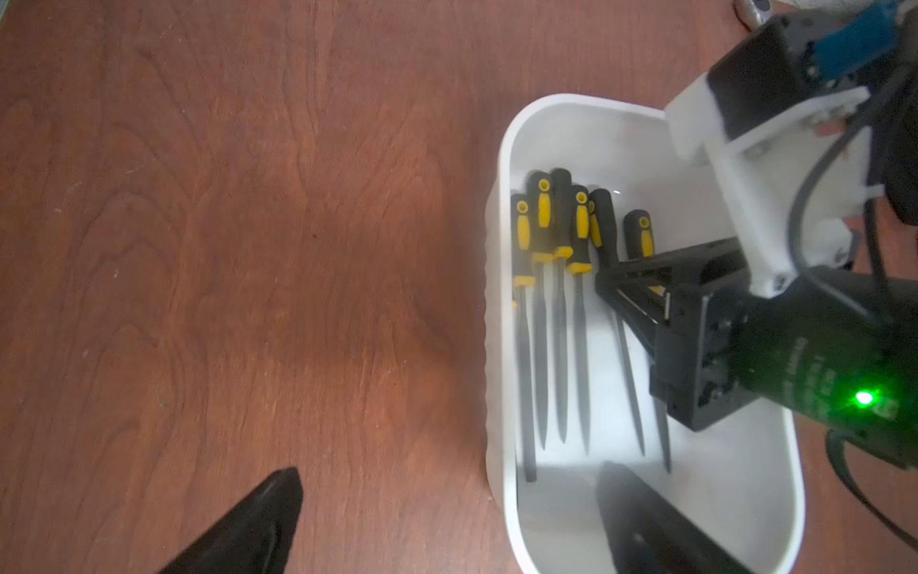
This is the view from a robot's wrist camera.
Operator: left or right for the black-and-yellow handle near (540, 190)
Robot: right
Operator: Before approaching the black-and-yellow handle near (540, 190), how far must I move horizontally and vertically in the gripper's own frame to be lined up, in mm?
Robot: right 62 millimeters and up 43 millimeters
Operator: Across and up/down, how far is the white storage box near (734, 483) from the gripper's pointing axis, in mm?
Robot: right 173 millimeters and down 101 millimeters
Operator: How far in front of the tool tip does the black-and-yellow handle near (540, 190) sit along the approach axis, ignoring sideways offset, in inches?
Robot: 7.0 inches
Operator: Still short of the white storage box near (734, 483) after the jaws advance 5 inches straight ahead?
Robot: no
